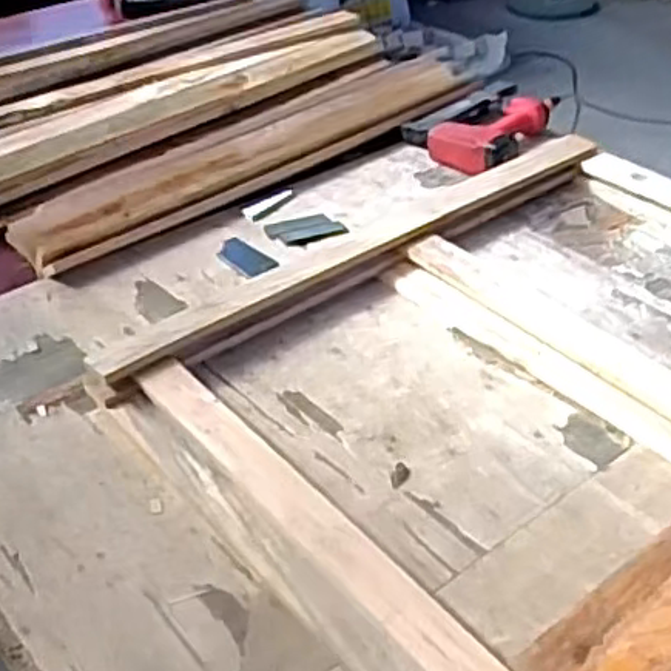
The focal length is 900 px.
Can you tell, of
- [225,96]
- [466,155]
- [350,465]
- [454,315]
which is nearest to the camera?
[350,465]

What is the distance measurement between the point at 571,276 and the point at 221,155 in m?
0.657

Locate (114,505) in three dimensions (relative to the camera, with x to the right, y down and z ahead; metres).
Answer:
(-0.253, 0.195, 1.032)

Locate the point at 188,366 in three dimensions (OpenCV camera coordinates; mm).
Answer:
(-189, 40, 1164)

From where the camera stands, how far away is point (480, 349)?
1245 mm

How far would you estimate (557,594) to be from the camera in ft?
3.004

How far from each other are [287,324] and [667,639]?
0.687 metres

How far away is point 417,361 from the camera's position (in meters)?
1.229

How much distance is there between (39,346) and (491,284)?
65.4cm

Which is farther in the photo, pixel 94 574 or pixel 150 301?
pixel 150 301

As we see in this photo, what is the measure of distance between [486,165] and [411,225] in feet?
0.905

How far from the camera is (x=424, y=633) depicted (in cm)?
81.8

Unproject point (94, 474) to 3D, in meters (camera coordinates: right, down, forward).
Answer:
(-0.285, 0.165, 1.066)

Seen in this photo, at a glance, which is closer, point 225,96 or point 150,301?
point 150,301

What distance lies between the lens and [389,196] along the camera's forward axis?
158.8 centimetres

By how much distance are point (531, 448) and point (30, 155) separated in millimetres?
1100

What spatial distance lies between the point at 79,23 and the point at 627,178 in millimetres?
1681

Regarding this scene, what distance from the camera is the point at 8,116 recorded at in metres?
1.807

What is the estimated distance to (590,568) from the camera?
94.2 centimetres

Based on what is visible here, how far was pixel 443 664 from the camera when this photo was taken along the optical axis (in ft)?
2.594

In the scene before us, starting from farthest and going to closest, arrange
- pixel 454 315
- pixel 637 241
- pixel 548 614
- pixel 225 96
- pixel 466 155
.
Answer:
pixel 225 96, pixel 466 155, pixel 637 241, pixel 454 315, pixel 548 614

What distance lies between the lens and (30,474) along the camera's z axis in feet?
3.499
